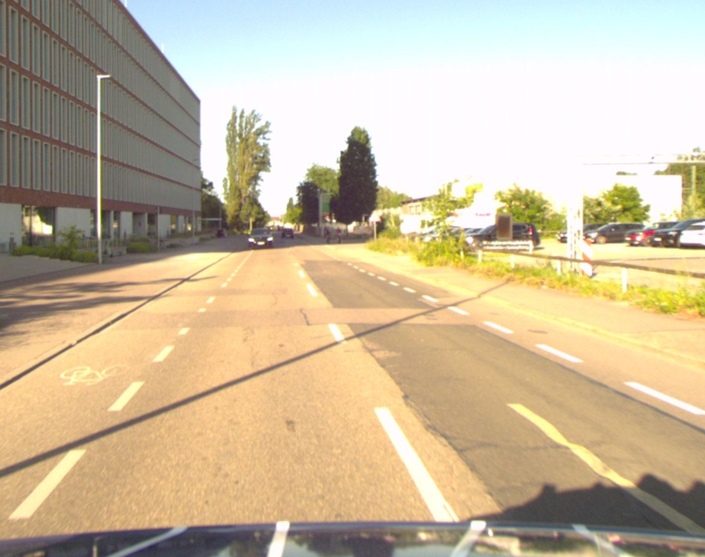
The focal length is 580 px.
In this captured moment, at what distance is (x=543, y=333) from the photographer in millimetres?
10256

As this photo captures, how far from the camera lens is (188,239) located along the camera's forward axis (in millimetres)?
57223

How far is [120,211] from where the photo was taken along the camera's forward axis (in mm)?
48339

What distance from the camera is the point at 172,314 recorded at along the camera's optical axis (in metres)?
11.8

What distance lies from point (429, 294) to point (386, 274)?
666 cm

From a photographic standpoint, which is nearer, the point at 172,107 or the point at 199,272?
the point at 199,272

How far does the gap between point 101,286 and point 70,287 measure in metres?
0.89

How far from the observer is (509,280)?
1794 centimetres

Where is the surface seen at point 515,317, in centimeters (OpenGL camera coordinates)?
(317, -73, -1215)

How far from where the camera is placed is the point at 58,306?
40.8 feet

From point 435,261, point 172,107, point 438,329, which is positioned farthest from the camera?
point 172,107

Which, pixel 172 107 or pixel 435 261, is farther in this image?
pixel 172 107

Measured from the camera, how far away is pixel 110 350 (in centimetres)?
842

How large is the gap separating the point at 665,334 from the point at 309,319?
19.1 feet

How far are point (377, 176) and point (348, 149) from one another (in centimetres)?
539

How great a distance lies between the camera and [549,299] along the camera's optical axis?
14.4 metres

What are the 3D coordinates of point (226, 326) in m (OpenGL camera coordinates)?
(-2.32, -0.85, -10.25)

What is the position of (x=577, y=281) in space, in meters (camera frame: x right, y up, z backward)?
(5.78, -0.01, -16.06)

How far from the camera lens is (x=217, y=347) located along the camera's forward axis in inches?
335

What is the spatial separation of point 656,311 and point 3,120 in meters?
29.9

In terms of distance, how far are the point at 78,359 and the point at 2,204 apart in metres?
25.1

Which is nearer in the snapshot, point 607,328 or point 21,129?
point 607,328

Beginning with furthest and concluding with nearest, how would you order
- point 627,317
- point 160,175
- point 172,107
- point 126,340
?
point 172,107 > point 160,175 > point 627,317 > point 126,340
